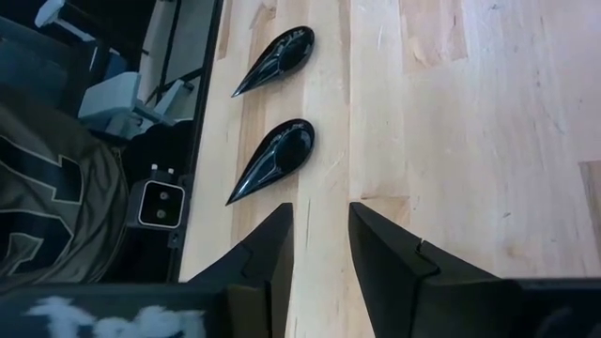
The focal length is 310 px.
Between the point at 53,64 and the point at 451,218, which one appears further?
the point at 53,64

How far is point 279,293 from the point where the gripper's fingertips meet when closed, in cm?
4.2

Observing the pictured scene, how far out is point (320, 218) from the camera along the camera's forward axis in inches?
9.30

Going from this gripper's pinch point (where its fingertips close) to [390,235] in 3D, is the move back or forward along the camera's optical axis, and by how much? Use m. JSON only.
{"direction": "back", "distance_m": 0.029}

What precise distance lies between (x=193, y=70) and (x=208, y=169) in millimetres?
1888

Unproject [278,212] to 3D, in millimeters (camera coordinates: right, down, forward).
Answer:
(-6, 14, 97)

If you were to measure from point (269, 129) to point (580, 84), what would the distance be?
8.78 inches

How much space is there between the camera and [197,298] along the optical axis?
0.03 m

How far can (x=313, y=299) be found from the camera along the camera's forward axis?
8.69 inches

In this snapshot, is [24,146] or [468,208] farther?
[24,146]

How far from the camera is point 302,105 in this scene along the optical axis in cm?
27.8

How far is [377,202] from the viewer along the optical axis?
0.21 metres

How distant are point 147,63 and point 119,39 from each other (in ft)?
0.80

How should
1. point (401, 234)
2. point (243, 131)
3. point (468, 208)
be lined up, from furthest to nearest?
1. point (243, 131)
2. point (468, 208)
3. point (401, 234)

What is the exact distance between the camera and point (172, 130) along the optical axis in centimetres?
76.2

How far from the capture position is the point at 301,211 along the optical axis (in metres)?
0.25

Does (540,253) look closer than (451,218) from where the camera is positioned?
Yes

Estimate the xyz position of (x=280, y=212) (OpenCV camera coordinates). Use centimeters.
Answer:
(-0.6, 1.4, 9.7)

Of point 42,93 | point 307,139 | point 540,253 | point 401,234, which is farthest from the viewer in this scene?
point 42,93

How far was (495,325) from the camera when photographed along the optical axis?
4.2 cm

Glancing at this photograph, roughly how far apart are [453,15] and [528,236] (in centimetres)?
15.7

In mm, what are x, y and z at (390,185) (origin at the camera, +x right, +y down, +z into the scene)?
(63, 13, 212)

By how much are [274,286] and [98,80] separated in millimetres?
1659

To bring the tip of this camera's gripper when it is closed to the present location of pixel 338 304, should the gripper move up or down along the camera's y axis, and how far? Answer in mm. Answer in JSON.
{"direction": "down", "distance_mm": 76}

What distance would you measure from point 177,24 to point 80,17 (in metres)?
0.63

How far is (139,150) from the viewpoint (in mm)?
728

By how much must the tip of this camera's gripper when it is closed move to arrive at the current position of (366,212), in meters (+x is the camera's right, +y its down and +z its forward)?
(0.011, -0.004, -0.011)
